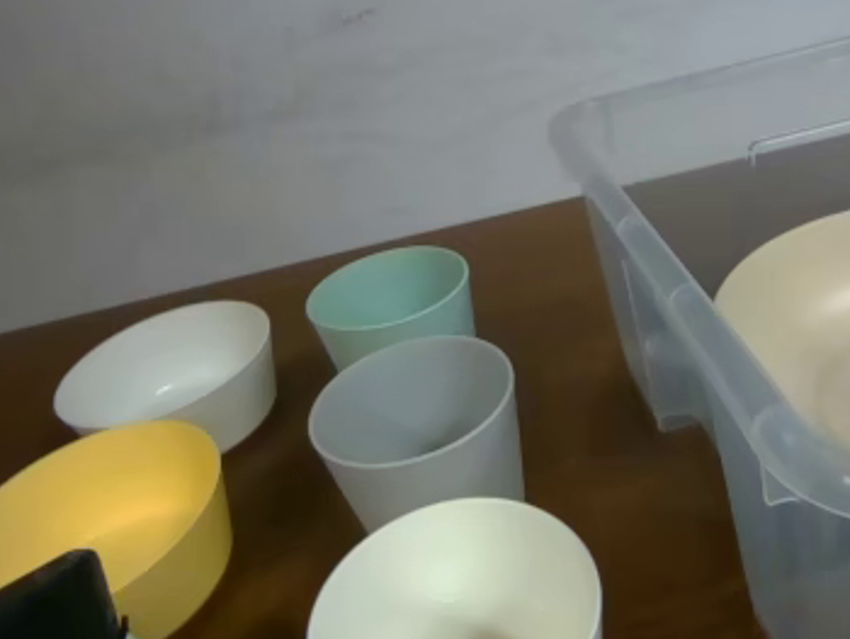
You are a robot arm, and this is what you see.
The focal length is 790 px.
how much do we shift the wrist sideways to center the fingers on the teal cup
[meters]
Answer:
0.055 meters left
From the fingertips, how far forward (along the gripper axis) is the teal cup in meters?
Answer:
0.290 meters
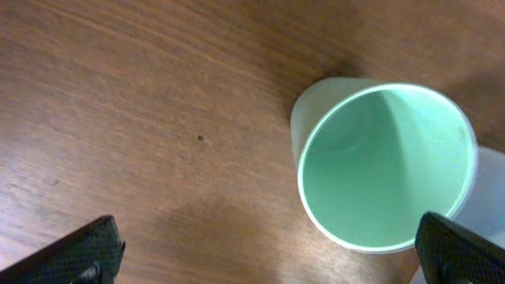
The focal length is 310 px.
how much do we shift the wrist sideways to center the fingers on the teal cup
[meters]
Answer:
0.070 meters right
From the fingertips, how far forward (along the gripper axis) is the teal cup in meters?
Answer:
0.096 meters
